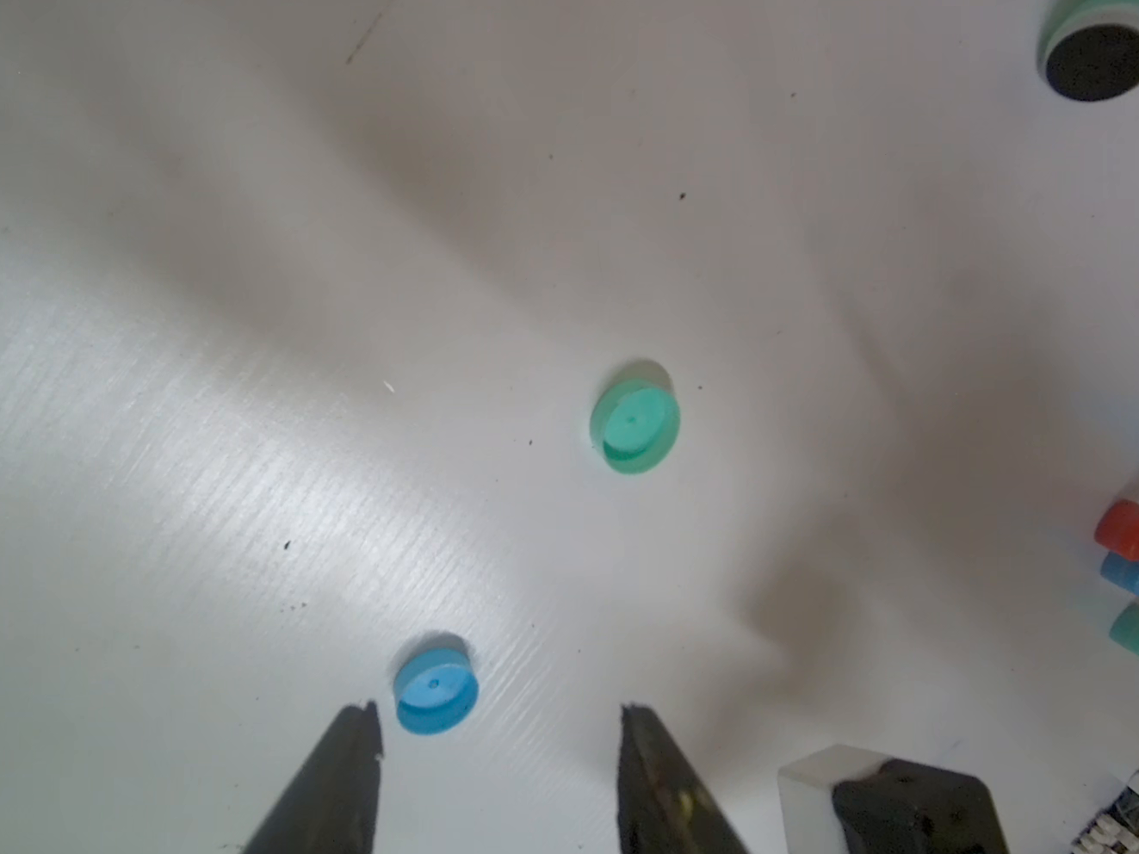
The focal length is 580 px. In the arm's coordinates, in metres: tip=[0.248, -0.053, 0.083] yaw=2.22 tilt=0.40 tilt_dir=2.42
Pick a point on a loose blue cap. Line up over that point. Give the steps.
Loose blue cap: pixel (435, 690)
Spot straight below the gripper: (394, 504)
Offset right in the image ≈ 0.008 m
Offset up in the image ≈ -0.065 m
Image right, in the arm's axes = (cos(yaw), sin(yaw)) = (cos(2.22), sin(2.22)) = (-0.605, 0.797)
Image up, in the arm's axes = (-sin(yaw), cos(yaw)) = (-0.797, -0.605)
Move = offset right × image right + offset up × image up = 0.008 × (-0.605, 0.797) + (-0.065) × (-0.797, -0.605) = (0.047, 0.046) m
New position = tip + move = (0.248, -0.053) + (0.047, 0.046) = (0.295, -0.007) m
Distance to move = √(0.047² + 0.046²) = 0.066 m
Lined up before the move (within 0.02 m)? 0.066 ≥ 0.02, so no
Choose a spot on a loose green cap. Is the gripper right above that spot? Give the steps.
Loose green cap: pixel (635, 426)
Spot straight below the gripper: (394, 504)
Offset right in the image ≈ 0.073 m
Offset up in the image ≈ 0.012 m
Image right, in the arm's axes = (cos(yaw), sin(yaw)) = (cos(2.22), sin(2.22)) = (-0.605, 0.797)
Image up, in the arm's axes = (-sin(yaw), cos(yaw)) = (-0.797, -0.605)
Move = offset right × image right + offset up × image up = 0.073 × (-0.605, 0.797) + 0.012 × (-0.797, -0.605) = (-0.054, 0.051) m
New position = tip + move = (0.248, -0.053) + (-0.054, 0.051) = (0.194, -0.002) m
Distance to move = √((-0.054)² + 0.051²) = 0.074 m
Lined up (within 0.02 m)? 0.074 ≥ 0.02, so no
